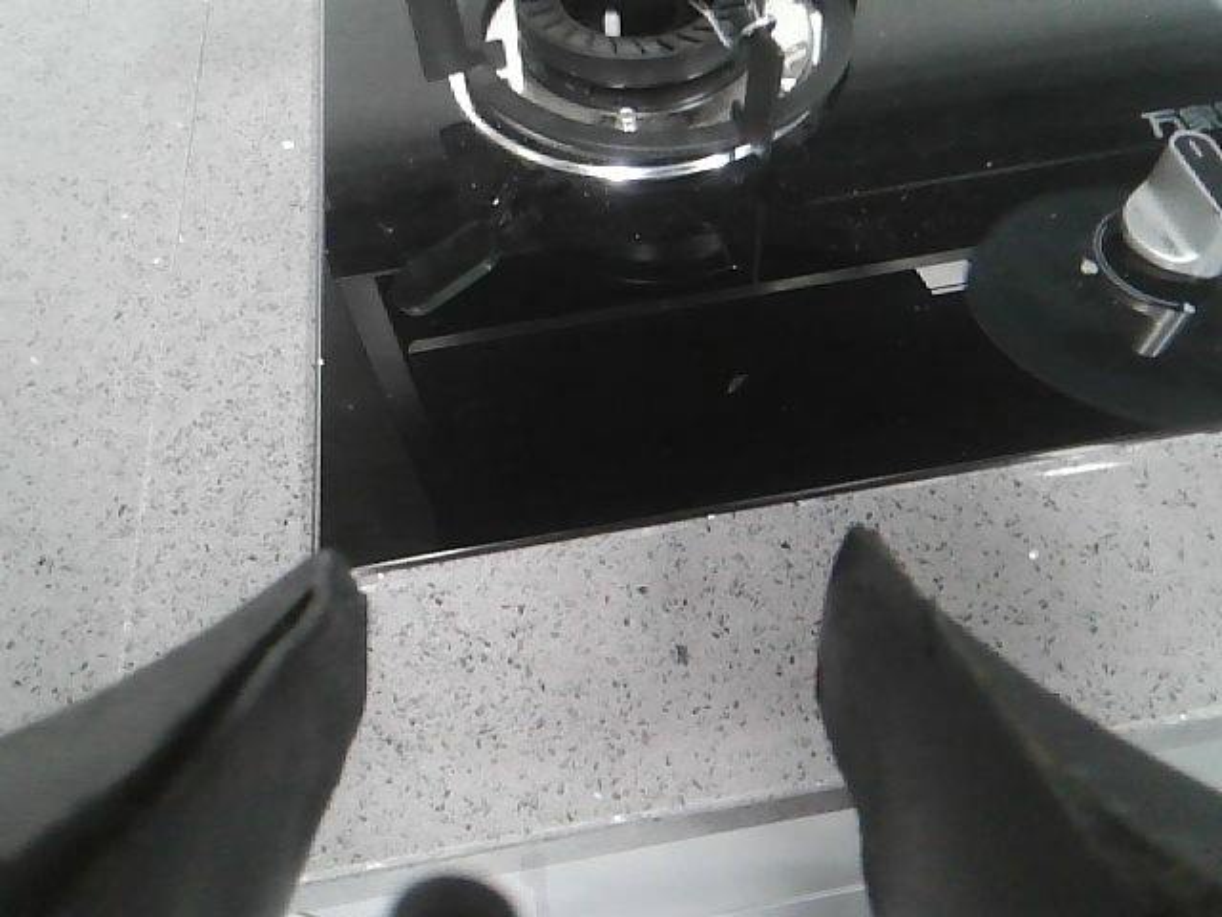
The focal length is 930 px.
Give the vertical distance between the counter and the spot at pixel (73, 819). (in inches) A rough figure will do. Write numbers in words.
Eight inches
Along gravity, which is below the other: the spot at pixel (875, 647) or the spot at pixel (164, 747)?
The spot at pixel (875, 647)
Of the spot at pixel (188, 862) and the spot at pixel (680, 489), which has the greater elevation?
The spot at pixel (188, 862)
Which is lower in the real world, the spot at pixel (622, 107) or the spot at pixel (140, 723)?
The spot at pixel (622, 107)
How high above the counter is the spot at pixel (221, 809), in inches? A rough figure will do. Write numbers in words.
Eight inches
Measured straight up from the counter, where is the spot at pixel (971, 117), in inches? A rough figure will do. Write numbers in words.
Zero inches
